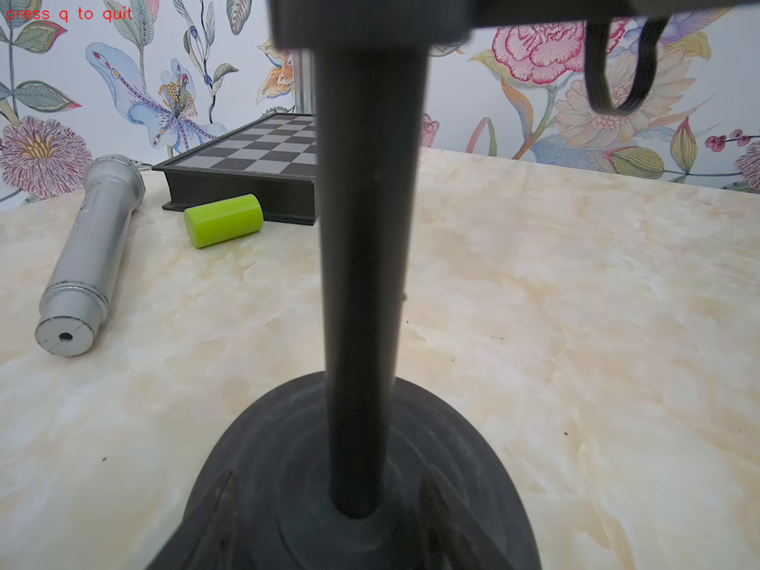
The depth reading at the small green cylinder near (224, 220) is 271 mm.
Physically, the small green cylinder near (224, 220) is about 60 mm in length.
